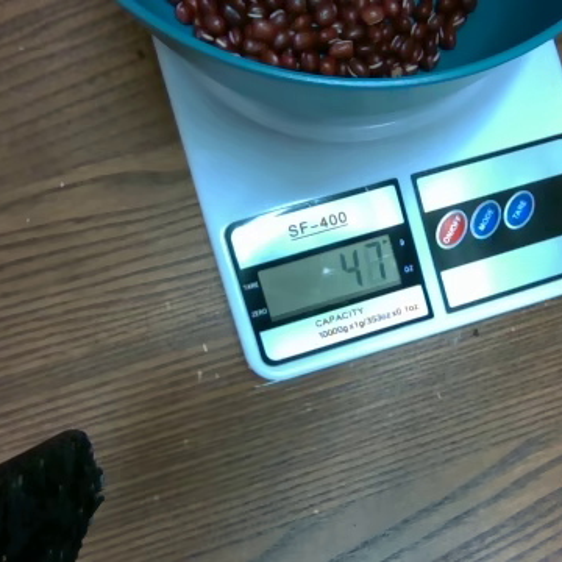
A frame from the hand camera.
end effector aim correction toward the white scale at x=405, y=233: Right 1 inch, then up 0 inches.
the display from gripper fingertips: 4 inches.
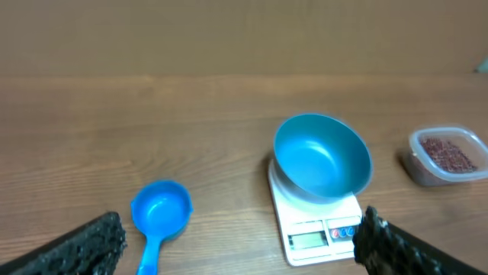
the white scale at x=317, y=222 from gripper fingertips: 15 inches.
